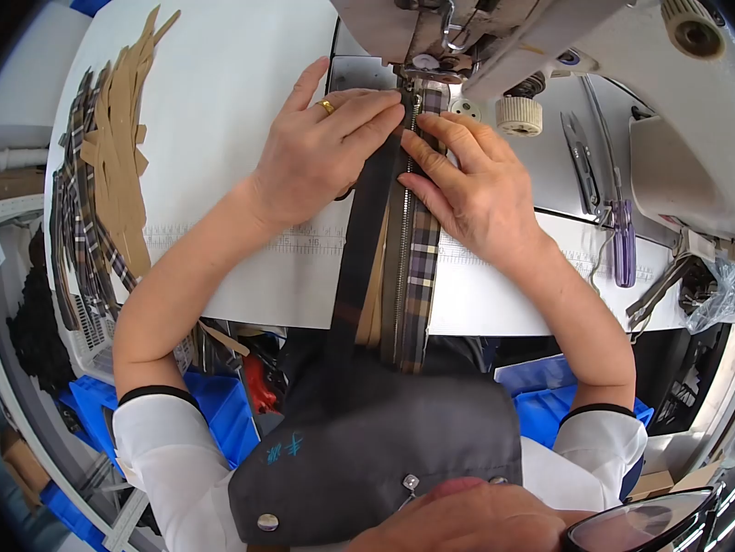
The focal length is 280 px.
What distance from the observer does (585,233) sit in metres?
0.221

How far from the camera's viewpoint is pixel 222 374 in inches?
21.47

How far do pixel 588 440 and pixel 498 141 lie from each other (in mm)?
277

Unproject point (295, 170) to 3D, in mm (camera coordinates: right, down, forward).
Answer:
(-42, -60, 151)

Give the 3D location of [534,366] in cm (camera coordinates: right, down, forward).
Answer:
(40.0, 21.7, 56.9)

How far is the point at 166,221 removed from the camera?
0.728 ft

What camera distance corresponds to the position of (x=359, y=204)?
179 millimetres

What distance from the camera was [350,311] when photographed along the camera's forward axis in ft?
0.654

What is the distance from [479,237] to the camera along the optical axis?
18.3 cm

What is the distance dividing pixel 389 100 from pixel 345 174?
0.073 metres

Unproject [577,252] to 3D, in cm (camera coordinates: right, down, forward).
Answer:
(21.0, -2.5, 22.6)

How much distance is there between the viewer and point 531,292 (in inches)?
7.76

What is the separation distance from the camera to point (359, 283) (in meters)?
0.192

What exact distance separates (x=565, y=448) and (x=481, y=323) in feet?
0.534

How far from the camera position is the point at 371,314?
23.9 centimetres
